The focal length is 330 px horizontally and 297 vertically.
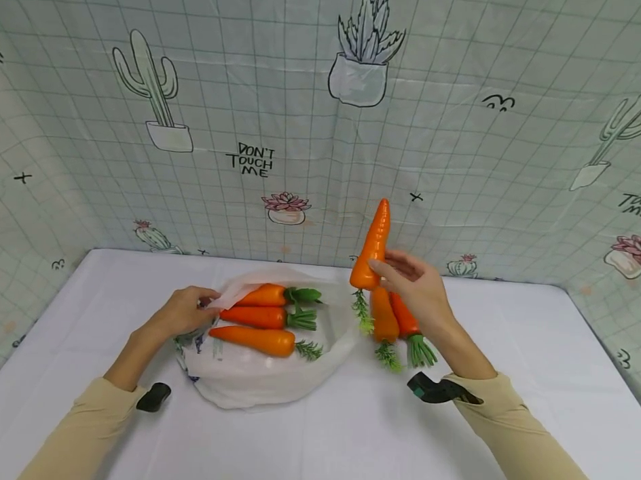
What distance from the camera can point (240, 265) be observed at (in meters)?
0.685

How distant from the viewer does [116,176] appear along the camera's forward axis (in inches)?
20.23

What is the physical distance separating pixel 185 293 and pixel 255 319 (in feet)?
0.413

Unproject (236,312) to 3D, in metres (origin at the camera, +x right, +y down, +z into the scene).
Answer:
(-0.143, 0.138, 0.558)

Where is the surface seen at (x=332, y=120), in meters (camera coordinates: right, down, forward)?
(0.016, -0.177, 0.441)

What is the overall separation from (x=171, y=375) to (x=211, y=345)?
0.075 m

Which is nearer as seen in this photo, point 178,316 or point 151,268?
point 178,316

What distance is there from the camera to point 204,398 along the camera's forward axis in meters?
0.481

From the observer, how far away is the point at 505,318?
0.657 meters

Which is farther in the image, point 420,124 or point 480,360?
point 420,124

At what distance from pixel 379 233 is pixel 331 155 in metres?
0.144

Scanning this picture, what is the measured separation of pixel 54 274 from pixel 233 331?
34.1 centimetres

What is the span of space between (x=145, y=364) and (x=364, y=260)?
315mm

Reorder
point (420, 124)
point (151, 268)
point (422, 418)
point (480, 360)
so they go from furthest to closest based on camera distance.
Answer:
1. point (151, 268)
2. point (422, 418)
3. point (420, 124)
4. point (480, 360)

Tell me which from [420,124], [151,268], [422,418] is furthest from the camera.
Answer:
[151,268]

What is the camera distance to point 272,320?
55.3 cm

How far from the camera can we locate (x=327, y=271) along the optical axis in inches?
26.70

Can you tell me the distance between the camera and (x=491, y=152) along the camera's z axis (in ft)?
1.551

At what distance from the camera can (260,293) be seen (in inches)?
22.40

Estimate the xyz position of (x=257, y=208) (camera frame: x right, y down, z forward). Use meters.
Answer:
(-0.109, -0.061, 0.569)

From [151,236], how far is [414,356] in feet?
1.778

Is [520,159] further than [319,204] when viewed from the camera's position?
No

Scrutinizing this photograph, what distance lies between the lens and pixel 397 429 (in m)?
0.480
